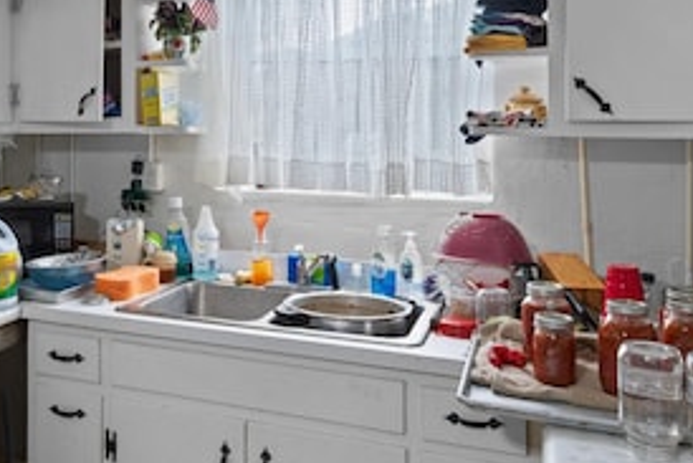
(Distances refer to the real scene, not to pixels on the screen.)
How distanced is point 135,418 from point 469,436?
0.88 metres

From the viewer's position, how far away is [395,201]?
2436 millimetres

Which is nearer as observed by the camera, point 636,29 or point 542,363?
point 542,363

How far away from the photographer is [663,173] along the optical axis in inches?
89.5

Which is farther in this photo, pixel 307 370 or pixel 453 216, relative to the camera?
pixel 453 216

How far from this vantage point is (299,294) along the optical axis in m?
2.27

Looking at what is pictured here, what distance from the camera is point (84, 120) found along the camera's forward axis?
2.38 meters

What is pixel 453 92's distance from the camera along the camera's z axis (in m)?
2.37

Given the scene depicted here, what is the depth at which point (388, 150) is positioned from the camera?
244 cm

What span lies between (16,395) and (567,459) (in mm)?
2113

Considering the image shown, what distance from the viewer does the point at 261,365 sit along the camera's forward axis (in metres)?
1.87

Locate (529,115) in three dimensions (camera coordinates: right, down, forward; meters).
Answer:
(0.48, -0.33, 2.11)

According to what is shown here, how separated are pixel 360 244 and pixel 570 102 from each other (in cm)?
80

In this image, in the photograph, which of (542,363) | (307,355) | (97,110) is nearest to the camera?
(542,363)

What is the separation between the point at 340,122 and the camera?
2.47 metres

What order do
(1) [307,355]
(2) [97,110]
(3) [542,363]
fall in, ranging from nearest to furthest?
(3) [542,363], (1) [307,355], (2) [97,110]

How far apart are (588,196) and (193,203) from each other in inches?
51.3

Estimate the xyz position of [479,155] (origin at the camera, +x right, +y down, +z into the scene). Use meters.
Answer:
(0.40, -0.24, 2.38)

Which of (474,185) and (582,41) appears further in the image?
(474,185)

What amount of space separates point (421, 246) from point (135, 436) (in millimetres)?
1087

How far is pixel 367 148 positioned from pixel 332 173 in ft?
0.49

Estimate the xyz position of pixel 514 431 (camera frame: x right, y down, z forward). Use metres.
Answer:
(0.36, 0.44, 1.74)

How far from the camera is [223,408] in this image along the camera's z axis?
1.90m
